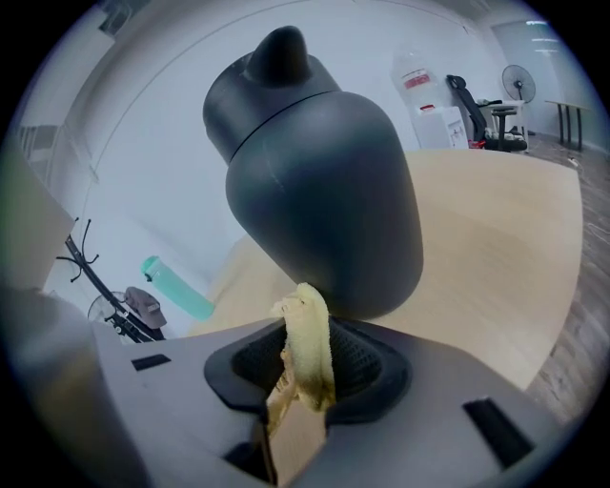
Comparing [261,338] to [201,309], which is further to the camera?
[201,309]

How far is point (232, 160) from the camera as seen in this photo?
6.8 centimetres

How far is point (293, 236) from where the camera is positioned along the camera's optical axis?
0.07m

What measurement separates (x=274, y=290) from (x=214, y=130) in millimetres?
273

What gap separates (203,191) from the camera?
809 mm

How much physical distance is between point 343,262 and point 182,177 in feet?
3.84

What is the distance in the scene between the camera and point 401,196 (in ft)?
0.22

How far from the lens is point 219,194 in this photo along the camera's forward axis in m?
0.84

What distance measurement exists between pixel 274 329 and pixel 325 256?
0.185 feet

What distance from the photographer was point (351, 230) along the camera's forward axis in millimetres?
67

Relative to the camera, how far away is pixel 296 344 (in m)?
0.09

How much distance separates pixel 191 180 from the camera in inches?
29.94

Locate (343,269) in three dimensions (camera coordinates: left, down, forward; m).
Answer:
(-0.021, 0.014, 0.081)

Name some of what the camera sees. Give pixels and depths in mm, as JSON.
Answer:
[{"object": "limp yellow cloth", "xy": [308, 324], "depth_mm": 93}, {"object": "black kettle", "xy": [319, 190], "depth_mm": 57}]

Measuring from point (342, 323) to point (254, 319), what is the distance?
22.0 cm

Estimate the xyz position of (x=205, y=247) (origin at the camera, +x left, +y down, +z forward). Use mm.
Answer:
(778, 20, 972)

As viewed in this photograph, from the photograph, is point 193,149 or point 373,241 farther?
point 193,149

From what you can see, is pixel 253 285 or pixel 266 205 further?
pixel 253 285
